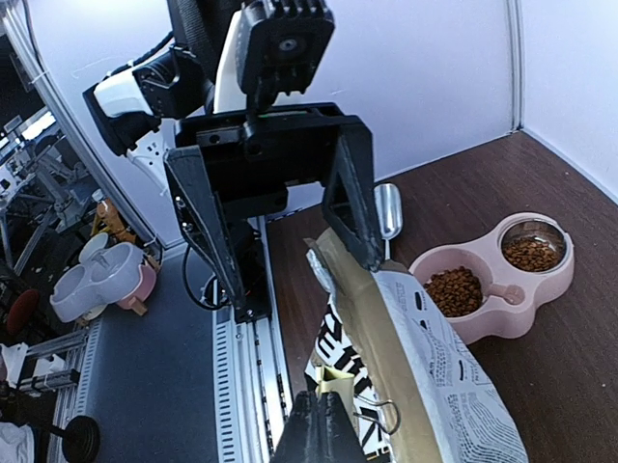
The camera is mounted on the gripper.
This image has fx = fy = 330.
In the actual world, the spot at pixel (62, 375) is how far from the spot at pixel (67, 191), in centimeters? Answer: 82.7 centimeters
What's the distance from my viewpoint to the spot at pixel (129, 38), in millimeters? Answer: 481 millimeters
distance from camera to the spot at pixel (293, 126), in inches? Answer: 6.6 inches
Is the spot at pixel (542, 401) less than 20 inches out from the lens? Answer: Yep
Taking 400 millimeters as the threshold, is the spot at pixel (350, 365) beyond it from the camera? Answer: Nope
